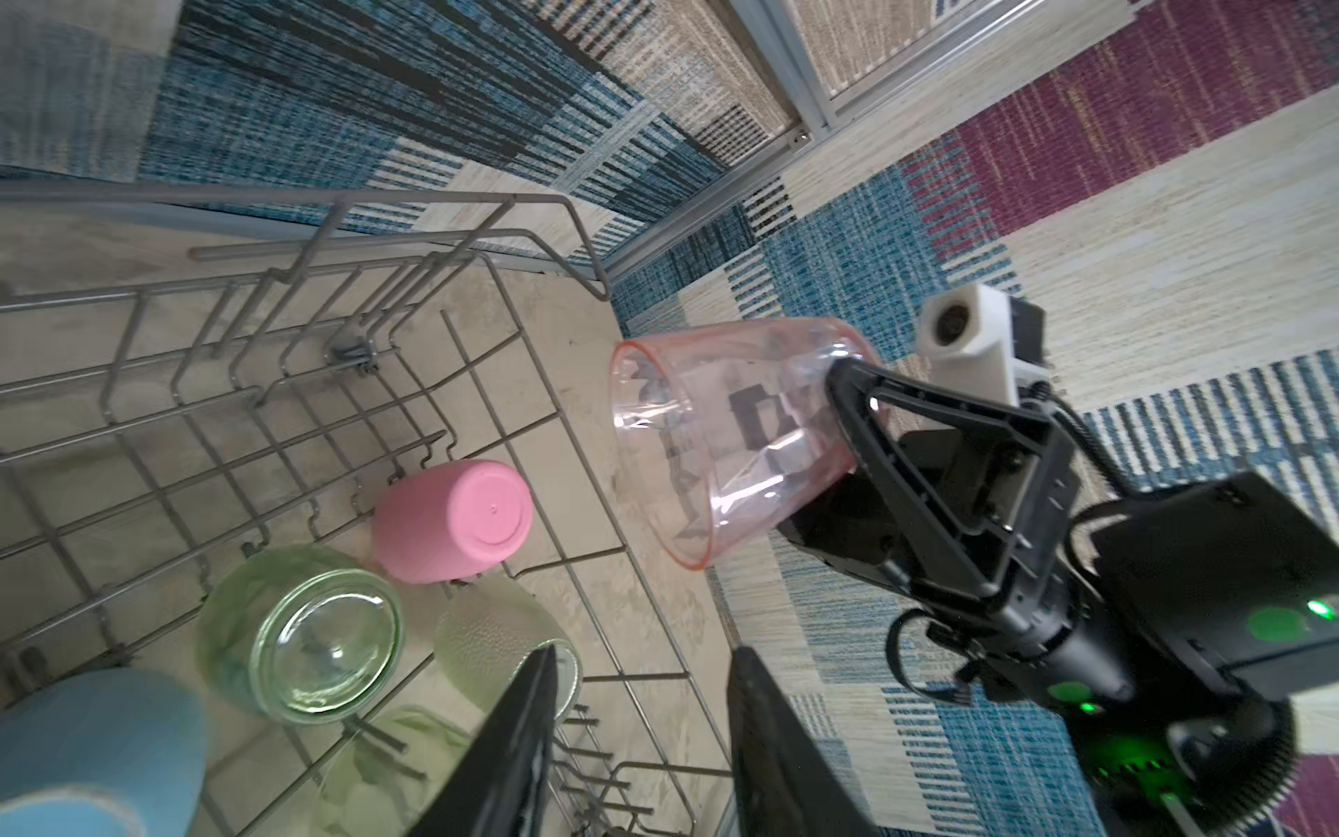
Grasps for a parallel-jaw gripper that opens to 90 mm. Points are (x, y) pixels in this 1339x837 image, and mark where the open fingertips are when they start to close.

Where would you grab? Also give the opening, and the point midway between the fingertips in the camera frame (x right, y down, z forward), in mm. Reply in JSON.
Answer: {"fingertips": [[446, 446], [486, 586]], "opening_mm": 89, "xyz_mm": [-115, 68, 306]}

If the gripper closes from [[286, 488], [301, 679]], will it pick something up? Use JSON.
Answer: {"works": false, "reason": "finger_hits_object"}

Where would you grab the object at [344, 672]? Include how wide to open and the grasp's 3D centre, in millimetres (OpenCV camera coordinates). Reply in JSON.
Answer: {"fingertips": [[314, 741], [317, 540]], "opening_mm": 88, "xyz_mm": [-164, 109, 235]}

